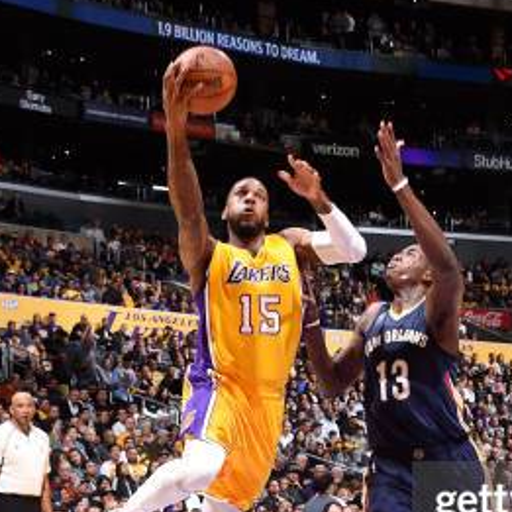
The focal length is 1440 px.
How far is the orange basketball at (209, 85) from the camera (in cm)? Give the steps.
Endpoints: (205, 45), (205, 116)
Physical size: about 31.6 cm
Apparent size = 116 - 45 = 71 px
Depth = focal length * physical size / apparent size = 1440 * 31.6 / 71 = 640.9 cm
